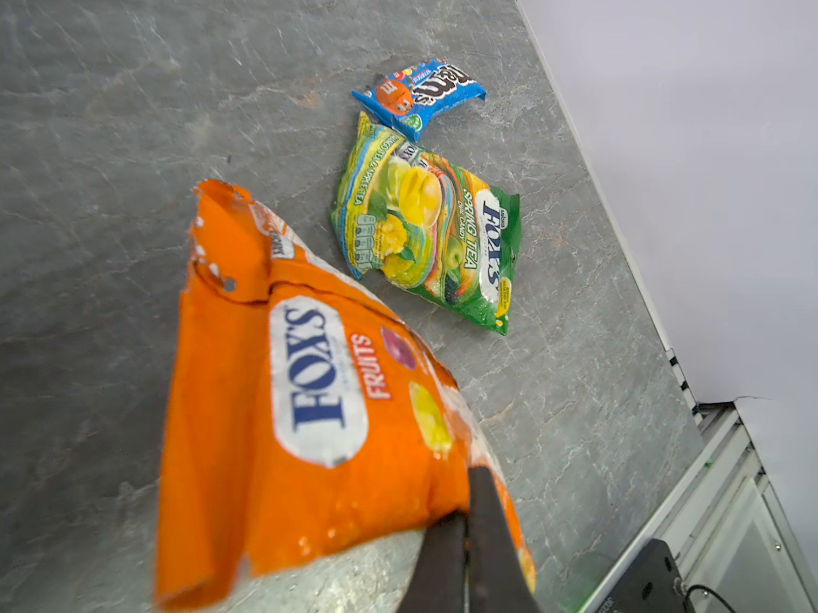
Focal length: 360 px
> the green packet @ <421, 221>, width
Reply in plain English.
The green packet @ <421, 221>: about 5.9 inches.
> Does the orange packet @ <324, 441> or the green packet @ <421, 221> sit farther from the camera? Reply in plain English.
The green packet lies farther out.
